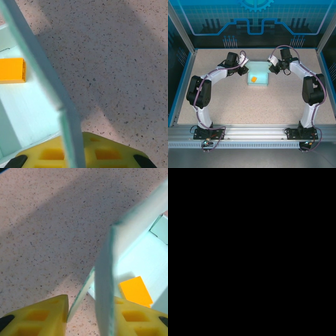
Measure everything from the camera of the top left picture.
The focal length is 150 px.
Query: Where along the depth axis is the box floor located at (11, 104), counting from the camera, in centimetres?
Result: 19.8 cm
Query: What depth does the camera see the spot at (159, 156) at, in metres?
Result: 0.192 m
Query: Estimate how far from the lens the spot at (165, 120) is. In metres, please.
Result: 0.205 m
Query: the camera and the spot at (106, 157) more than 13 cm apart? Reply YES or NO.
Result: NO
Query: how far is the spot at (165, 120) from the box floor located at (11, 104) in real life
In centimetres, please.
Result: 20.8 cm
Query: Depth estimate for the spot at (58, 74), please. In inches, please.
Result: 8.4 in
